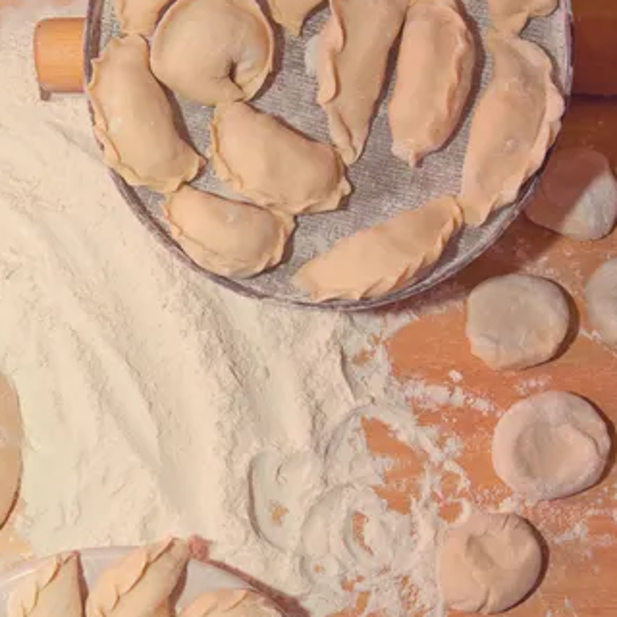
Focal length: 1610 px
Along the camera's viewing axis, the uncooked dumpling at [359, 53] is 73.6 cm out.
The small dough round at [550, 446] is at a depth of 84.0 cm.
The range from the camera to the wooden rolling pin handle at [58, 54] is 78.1 cm.
